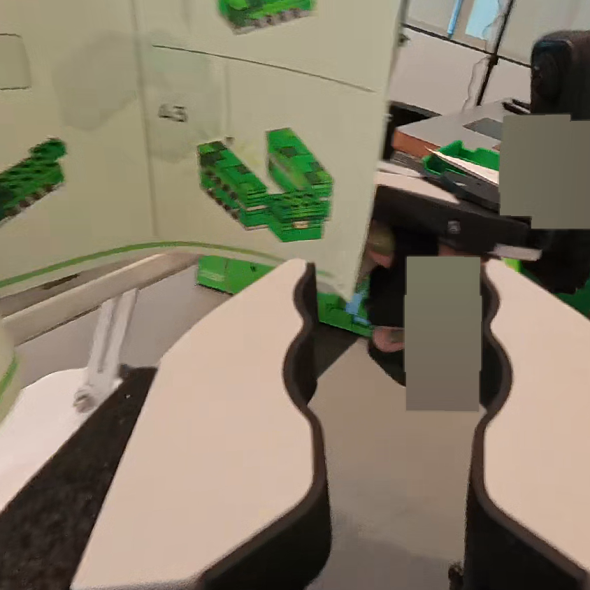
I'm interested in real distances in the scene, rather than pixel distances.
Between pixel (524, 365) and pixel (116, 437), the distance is 2.5 inches.
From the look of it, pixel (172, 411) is 3.5 inches from the camera.
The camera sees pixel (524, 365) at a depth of 3.5 inches.
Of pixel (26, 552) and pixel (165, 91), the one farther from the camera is pixel (165, 91).
